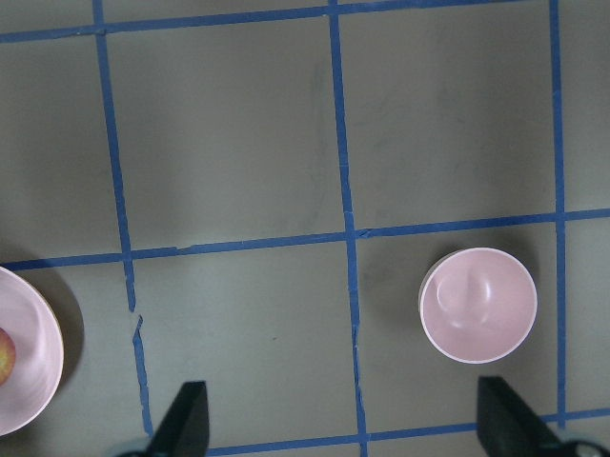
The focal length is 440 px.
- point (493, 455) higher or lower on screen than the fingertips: Lower.
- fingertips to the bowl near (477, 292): 38.4 cm.
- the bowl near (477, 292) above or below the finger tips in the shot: Above.
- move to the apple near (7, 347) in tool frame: 32.9 cm left, 9.6 cm down, 28.9 cm forward.
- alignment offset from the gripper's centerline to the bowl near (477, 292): 17.8 cm right, 4.8 cm down.
